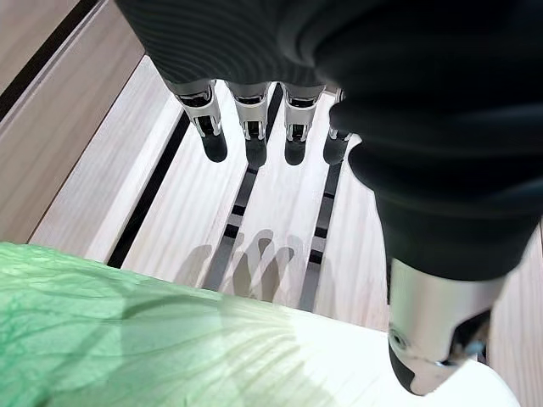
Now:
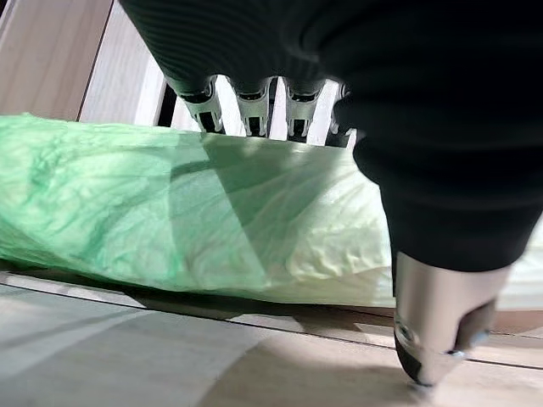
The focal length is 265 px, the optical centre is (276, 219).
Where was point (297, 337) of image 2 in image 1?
out of view
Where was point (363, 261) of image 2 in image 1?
out of view
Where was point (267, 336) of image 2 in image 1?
out of view
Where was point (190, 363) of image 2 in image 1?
out of view
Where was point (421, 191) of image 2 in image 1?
on the gripper
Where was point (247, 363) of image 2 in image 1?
out of view
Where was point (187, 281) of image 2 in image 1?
out of view
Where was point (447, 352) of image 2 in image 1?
on the gripper
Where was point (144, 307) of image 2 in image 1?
out of view
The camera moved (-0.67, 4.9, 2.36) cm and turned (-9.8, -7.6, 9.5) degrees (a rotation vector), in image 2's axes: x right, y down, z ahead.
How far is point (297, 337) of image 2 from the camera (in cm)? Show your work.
In image 1: out of view, so can't triangulate
Depth by eye ≈ 10.1 cm
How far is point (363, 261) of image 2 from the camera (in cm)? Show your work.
In image 1: out of view, so can't triangulate
Depth by eye ≈ 10.8 cm
